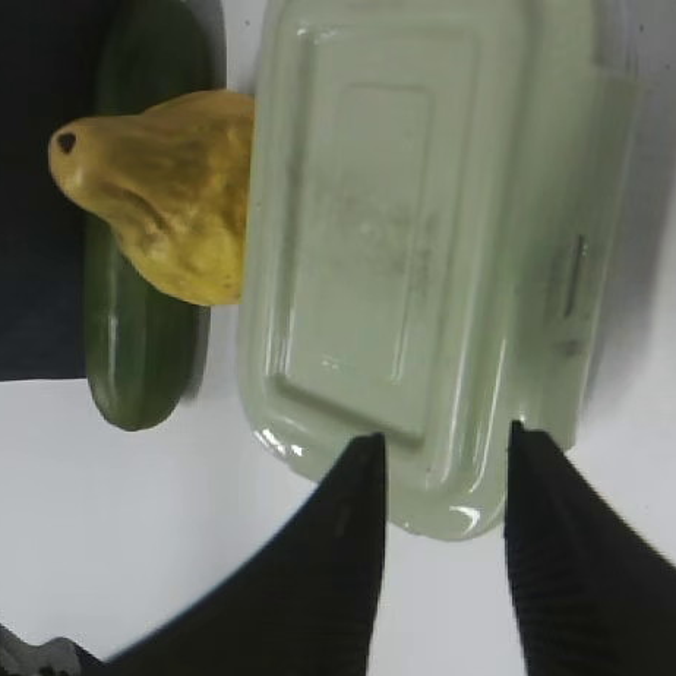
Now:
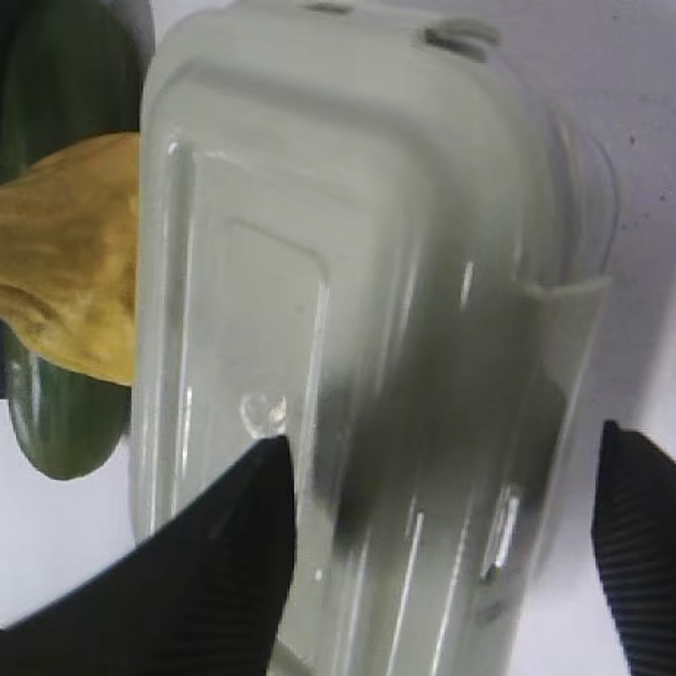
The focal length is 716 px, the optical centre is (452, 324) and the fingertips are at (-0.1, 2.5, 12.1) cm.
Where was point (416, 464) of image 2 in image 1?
[508, 228]
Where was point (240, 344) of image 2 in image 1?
[363, 181]
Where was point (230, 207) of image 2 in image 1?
[348, 75]
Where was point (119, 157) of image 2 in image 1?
[216, 100]
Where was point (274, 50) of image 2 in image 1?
out of view
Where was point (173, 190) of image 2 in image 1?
[298, 71]
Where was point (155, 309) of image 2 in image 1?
[279, 173]
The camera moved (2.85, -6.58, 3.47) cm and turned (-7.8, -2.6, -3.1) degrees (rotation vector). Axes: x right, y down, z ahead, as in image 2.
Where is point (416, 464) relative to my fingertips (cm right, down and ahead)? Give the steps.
Match in image 1: (508, 228)
Lens distortion: small
With the camera's turn undone = (508, 228) rotated by (7.8, 2.6, 3.1) degrees = (551, 130)
Shift in y = 130 - 464 = -334 px
Pixels from centre = 130 - 324 = -194 px
Depth = (focal length × move down - pixels from centre × move ahead) / shift = (716 × (-6.58) - (-194) × 3.47) / (-334) = (-4711.28 - (-673.18)) / (-334) = -4038.1 / (-334) = 12.1 cm
Right of the camera = (x - centre x) × depth / focal length = (416 - 452) × 12.1 / 716 = -0.6 cm
Down from the camera = (y - centre y) × depth / focal length = (464 - 324) × 12.1 / 716 = 2.4 cm
From the fingertips = (right, down, depth) - fingertips = (-0.6, 2.4, 12.1) - (-0.1, 2.5, 12.1) = (-0.5, -0.1, 0.0) cm
Would the fingertips close on that exact spot? yes
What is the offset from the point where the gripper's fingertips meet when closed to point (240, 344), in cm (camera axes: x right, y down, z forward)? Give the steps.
Match in image 1: (363, 181)
Lens distortion: small
With the camera's turn undone = (363, 181) rotated by (7.8, 2.6, 3.1) degrees = (404, 73)
Shift in y = 73 - 344 = -271 px
Pixels from centre = 73 - 324 = -251 px
Depth = (focal length × move down - pixels from centre × move ahead) / shift = (716 × (-6.58) - (-251) × 3.47) / (-271) = (-4711.28 - (-870.97)) / (-271) = -3840.31 / (-271) = 14.2 cm
Right of the camera = (x - centre x) × depth / focal length = (240 - 452) × 14.2 / 716 = -4.2 cm
Down from the camera = (y - centre y) × depth / focal length = (344 - 324) × 14.2 / 716 = 0.4 cm
From the fingertips = (right, down, depth) - fingertips = (-4.2, 0.4, 14.2) - (-0.1, 2.5, 12.1) = (-4.1, -2.1, 2.1) cm
Would the fingertips close on that exact spot? no
